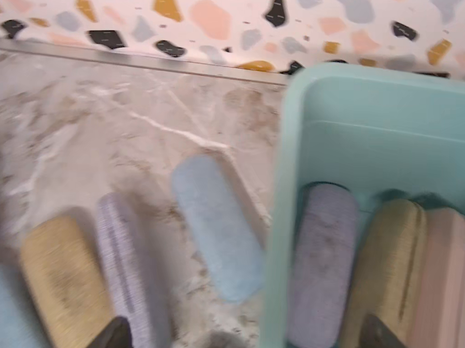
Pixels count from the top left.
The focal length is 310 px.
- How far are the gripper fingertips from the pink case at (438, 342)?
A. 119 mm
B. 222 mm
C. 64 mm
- B.
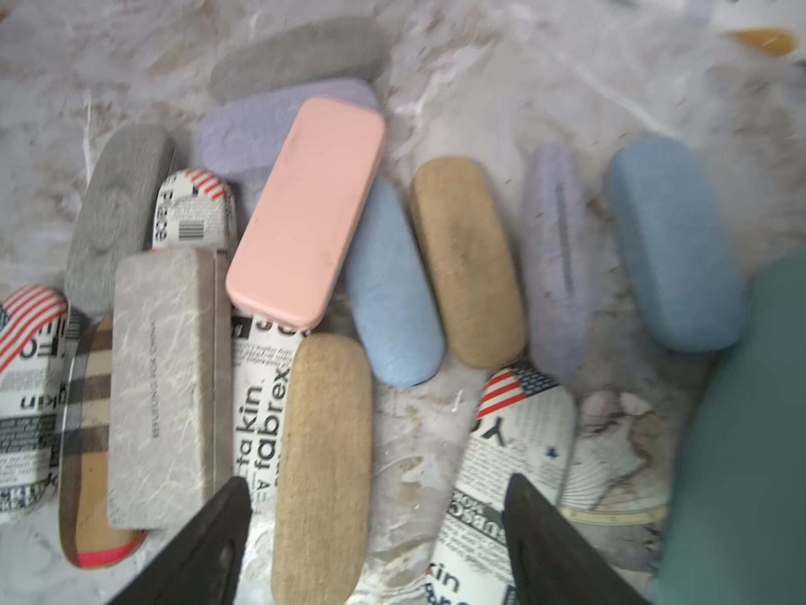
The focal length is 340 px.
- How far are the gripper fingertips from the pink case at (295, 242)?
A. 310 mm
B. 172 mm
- B.
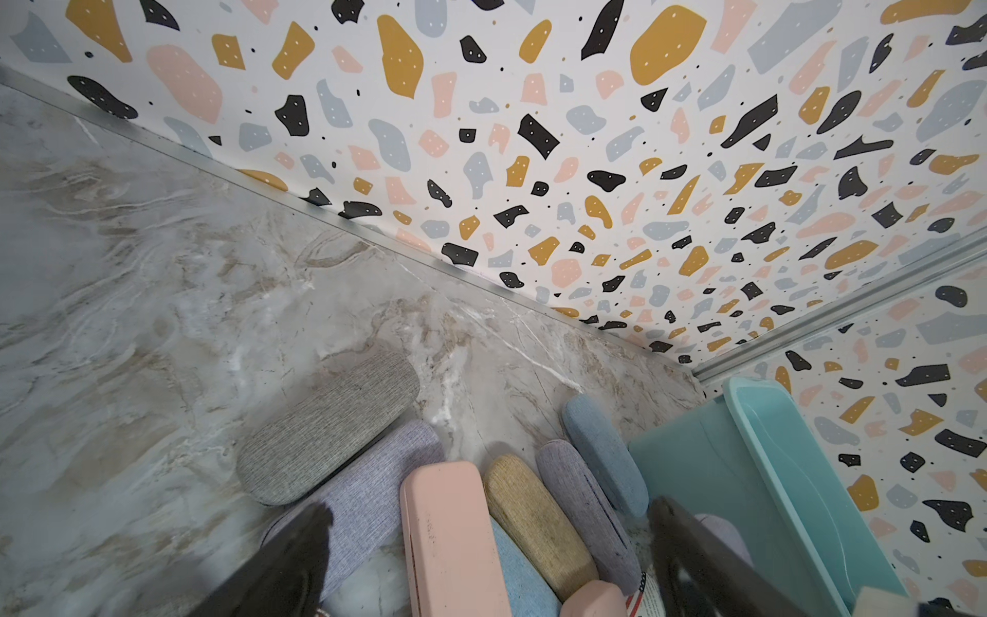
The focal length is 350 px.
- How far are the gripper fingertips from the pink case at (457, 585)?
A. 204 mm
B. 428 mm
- A.
